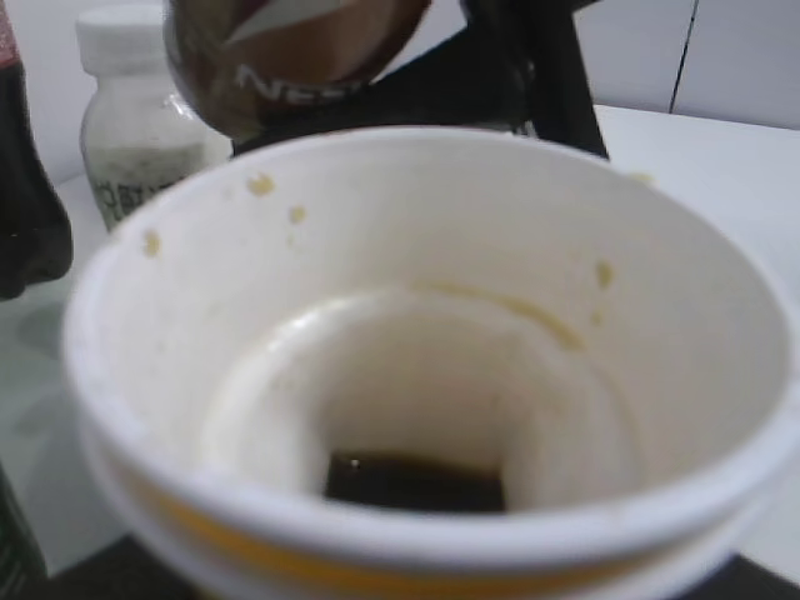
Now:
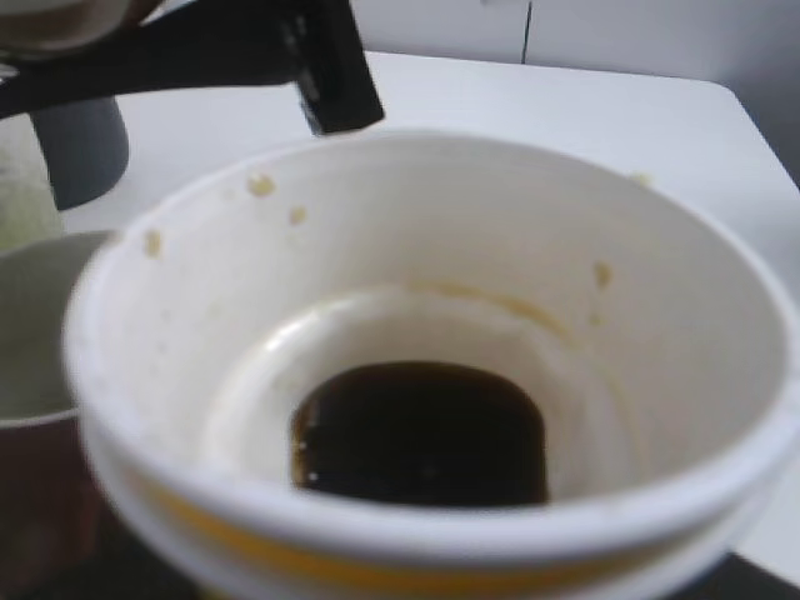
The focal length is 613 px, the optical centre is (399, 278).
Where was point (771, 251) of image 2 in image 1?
out of view
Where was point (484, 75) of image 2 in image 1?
[625, 120]
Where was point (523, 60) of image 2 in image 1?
[670, 110]
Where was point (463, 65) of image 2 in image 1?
[603, 110]
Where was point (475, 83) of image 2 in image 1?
[616, 127]
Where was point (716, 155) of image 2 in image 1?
out of view
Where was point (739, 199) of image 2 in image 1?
out of view
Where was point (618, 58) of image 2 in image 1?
[772, 110]
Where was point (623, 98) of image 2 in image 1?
[777, 151]
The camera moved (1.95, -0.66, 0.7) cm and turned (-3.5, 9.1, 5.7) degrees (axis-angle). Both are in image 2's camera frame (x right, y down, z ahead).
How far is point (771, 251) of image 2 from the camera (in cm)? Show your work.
In image 1: out of view, so can't triangulate
Depth ≈ 35.7 cm
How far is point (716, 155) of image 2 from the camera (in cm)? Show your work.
In image 1: out of view, so can't triangulate
Depth ≈ 45.1 cm
